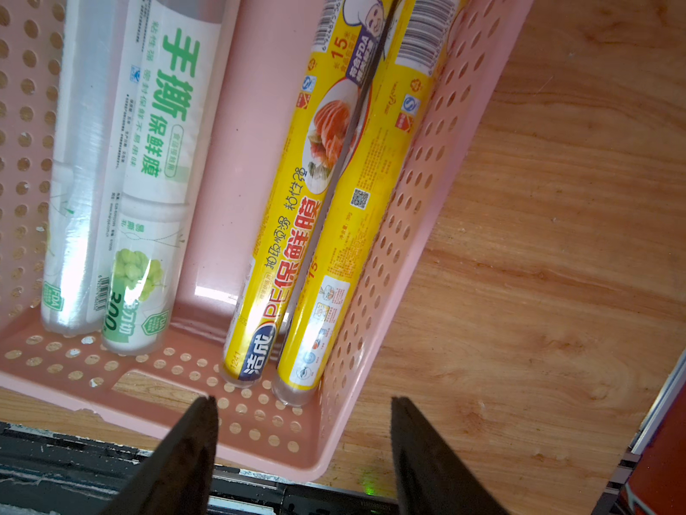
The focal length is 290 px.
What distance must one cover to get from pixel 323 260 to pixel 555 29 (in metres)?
0.221

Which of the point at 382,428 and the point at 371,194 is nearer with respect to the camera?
the point at 371,194

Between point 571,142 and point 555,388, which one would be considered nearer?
point 571,142

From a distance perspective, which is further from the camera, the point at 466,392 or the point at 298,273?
the point at 466,392

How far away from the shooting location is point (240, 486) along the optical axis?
12.31 inches

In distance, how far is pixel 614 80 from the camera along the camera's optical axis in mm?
230

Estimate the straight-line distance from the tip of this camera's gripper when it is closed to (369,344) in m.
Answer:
0.088

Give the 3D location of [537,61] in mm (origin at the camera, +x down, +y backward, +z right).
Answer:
(-131, -222, 137)

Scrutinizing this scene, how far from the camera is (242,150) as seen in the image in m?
0.219

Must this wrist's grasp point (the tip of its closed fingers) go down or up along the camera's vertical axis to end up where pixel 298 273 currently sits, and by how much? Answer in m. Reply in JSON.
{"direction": "up", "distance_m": 0.038}

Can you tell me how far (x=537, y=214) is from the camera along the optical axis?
0.253 m

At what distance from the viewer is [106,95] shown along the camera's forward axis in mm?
164

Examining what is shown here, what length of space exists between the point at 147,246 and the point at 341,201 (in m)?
0.139

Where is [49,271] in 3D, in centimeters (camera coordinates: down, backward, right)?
(1.0, -18.6, -21.3)

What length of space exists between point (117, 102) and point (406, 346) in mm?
285

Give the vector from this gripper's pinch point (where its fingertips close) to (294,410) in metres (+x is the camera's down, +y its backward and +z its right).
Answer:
(0.068, -0.140, -0.031)

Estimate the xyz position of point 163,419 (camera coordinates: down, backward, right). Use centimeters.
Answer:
(10.5, -18.9, -12.6)

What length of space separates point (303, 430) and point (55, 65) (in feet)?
0.954

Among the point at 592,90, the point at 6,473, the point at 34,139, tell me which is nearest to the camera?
the point at 34,139

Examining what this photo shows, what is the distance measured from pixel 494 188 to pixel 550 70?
0.082 metres

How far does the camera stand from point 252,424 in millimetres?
210

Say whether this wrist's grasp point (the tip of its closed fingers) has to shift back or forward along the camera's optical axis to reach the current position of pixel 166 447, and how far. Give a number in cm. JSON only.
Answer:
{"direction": "back", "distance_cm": 2.8}

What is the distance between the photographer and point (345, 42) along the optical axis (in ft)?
0.558

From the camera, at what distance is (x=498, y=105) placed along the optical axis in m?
0.228

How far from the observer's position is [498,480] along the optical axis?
328 millimetres

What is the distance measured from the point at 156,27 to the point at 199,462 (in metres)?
0.205

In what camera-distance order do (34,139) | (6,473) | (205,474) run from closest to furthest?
1. (205,474)
2. (34,139)
3. (6,473)
